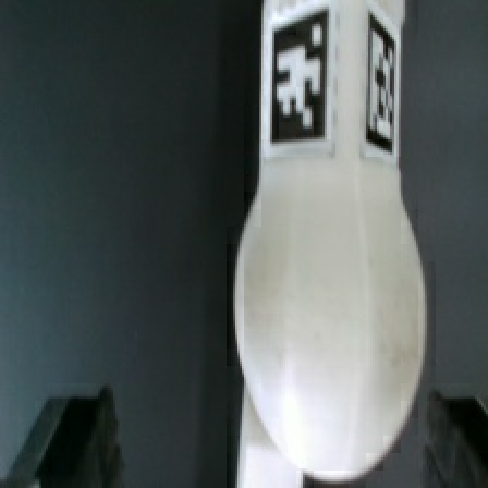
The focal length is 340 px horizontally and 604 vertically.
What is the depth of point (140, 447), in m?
0.153
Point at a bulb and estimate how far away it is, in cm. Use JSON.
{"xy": [330, 299], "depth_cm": 8.7}
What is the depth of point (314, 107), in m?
0.092
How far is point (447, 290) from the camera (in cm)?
14.9
